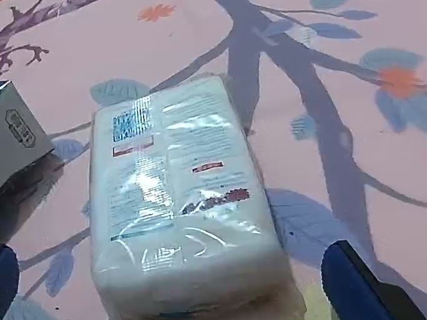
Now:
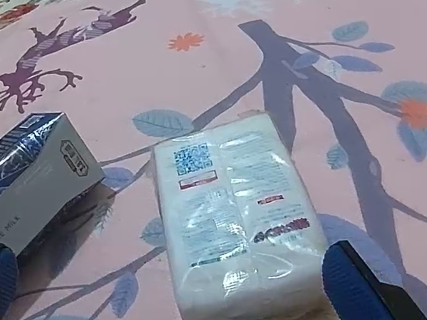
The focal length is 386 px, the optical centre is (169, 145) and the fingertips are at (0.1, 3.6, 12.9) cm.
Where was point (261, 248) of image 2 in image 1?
[190, 222]
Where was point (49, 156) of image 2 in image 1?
out of view
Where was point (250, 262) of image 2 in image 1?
[175, 237]
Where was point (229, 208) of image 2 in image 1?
[160, 176]
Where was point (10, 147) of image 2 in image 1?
out of view
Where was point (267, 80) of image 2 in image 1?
[234, 47]
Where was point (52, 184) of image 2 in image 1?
out of view
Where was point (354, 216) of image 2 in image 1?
[318, 192]
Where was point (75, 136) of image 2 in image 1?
[22, 105]
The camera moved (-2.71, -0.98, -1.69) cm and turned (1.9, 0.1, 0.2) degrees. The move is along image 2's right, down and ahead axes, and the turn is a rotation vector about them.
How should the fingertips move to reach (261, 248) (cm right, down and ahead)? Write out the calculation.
In image 1: (190, 222)
Lens distortion: small
With the camera's turn undone = (190, 222) rotated by (-1.9, -0.1, -0.2) degrees = (190, 235)
Parallax in x = 190 - 261 = -71 px
Pixels from centre = 190 - 169 = 21 px
Depth = (focal length * move right - pixels from centre * move ahead) / parallax = (386 * (-2.71) - 21 * (-1.69)) / (-71) = (-1046.06 - (-35.49)) / (-71) = -1010.57 / (-71) = 14.2 cm
Right of the camera ≈ 3.5 cm
Down from the camera ≈ 4.0 cm
Offset = (right, down, depth) - fingertips = (3.5, 4.0, 14.2) - (0.1, 3.6, 12.9) = (3.4, 0.4, 1.3) cm
If I closed now, would that point be between the fingertips? maybe
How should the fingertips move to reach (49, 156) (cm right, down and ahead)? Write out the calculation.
In image 1: out of view, so can't triangulate
Estimated depth ≈ 19.0 cm
Right of the camera ≈ -6.1 cm
Down from the camera ≈ 0.5 cm
Offset = (right, down, depth) - fingertips = (-6.1, 0.5, 19.0) - (0.1, 3.6, 12.9) = (-6.2, -3.1, 6.1) cm
If I closed now, would that point be between the fingertips? no
